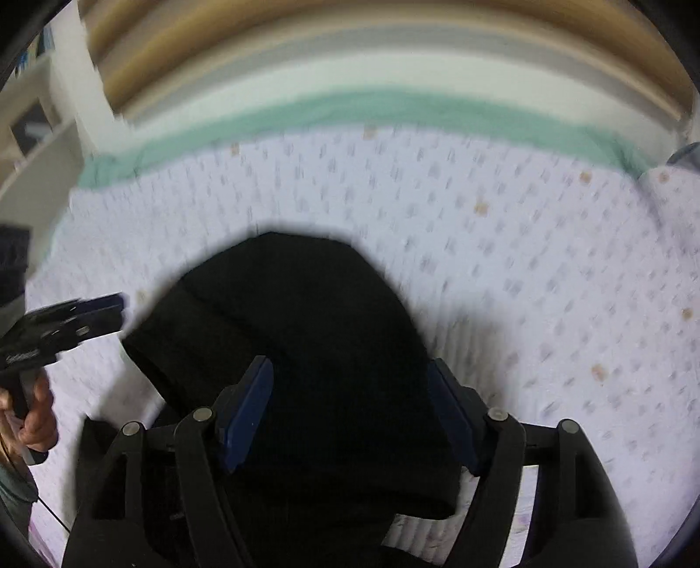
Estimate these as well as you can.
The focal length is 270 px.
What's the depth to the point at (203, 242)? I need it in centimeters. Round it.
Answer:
32 centimeters.
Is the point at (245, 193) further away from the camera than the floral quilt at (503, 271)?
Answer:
yes
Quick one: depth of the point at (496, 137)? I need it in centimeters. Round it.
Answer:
Close to 32 centimeters.
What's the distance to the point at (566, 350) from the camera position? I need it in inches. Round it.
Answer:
It's roughly 7 inches from the lens.
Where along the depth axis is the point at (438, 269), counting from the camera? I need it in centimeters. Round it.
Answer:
It's 25 centimeters away.
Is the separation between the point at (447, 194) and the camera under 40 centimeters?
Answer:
yes
